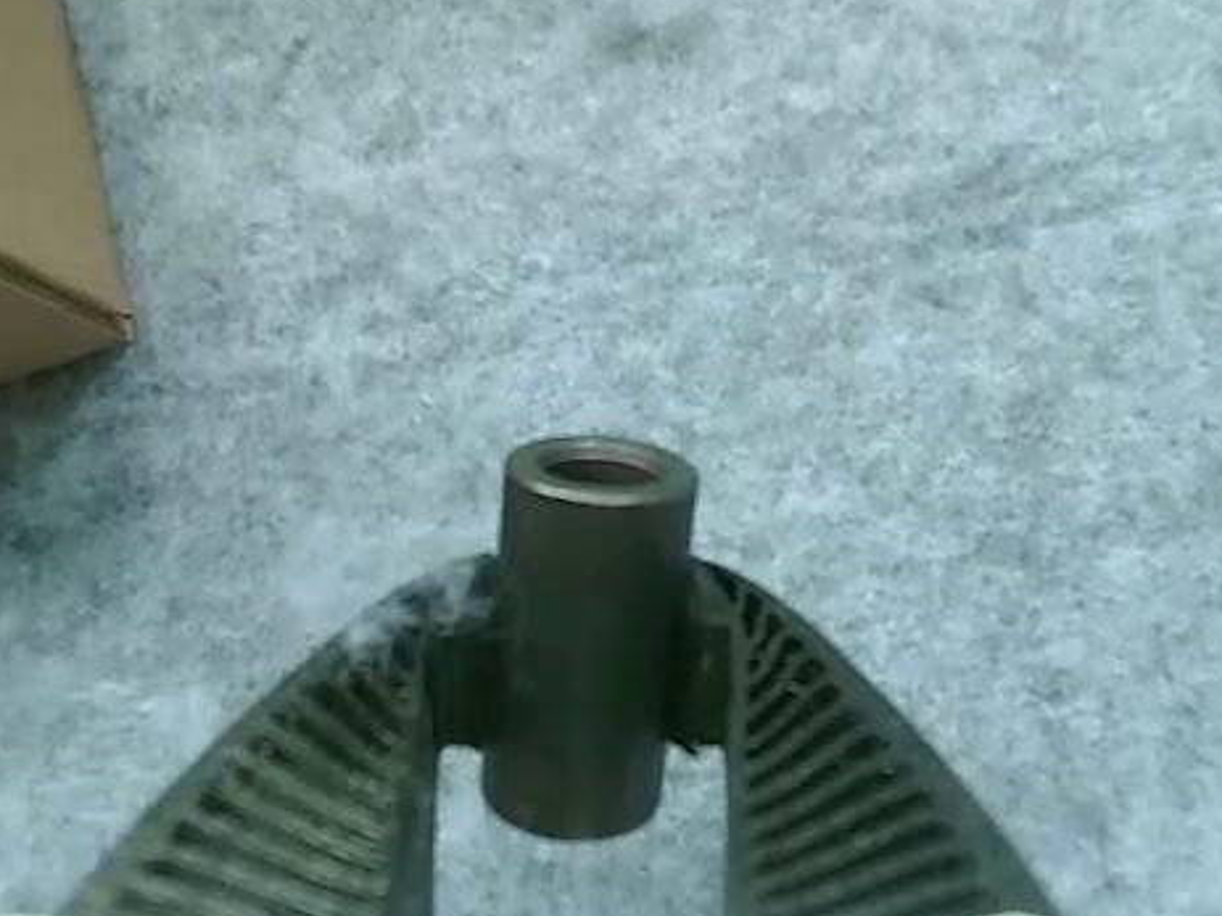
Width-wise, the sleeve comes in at eighteen millimetres.
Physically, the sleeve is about thirty-eight millimetres in length.
